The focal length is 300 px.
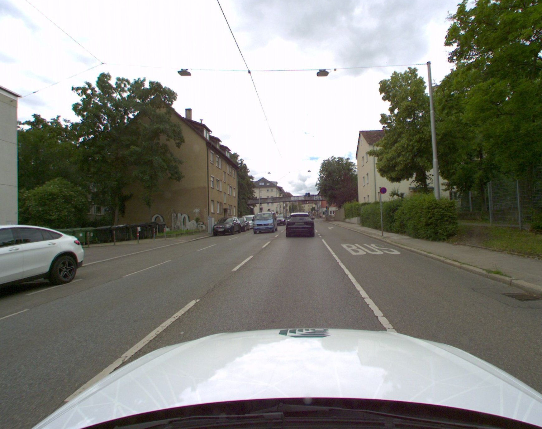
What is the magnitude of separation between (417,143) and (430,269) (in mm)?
16629

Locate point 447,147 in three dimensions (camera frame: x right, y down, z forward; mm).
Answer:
(12889, -4816, 20772)

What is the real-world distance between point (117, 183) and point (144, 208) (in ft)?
14.7

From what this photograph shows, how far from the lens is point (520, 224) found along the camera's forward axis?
13.3 metres

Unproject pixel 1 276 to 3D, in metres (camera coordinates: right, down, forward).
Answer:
(-5.57, 1.27, 6.89)

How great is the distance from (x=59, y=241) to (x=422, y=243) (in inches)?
496

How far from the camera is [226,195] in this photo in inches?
1657

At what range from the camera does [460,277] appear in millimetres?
6514

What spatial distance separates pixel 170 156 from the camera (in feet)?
106

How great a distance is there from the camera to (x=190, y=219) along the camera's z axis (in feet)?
111

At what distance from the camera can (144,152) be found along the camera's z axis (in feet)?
96.8

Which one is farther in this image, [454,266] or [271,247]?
[271,247]

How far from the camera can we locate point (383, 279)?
6713 millimetres

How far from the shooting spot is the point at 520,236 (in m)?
10.2

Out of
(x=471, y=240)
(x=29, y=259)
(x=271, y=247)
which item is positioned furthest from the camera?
(x=271, y=247)

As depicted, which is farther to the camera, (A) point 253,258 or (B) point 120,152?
(B) point 120,152

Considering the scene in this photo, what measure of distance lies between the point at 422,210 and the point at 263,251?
7924 millimetres

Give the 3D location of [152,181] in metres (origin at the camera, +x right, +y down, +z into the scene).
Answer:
(-11.10, -3.12, 29.88)

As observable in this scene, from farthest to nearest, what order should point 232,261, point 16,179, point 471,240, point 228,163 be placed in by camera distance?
point 228,163 → point 16,179 → point 471,240 → point 232,261

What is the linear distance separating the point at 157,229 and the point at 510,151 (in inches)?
966

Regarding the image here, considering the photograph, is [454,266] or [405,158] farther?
[405,158]

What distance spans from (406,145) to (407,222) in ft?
26.0

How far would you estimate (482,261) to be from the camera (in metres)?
7.63
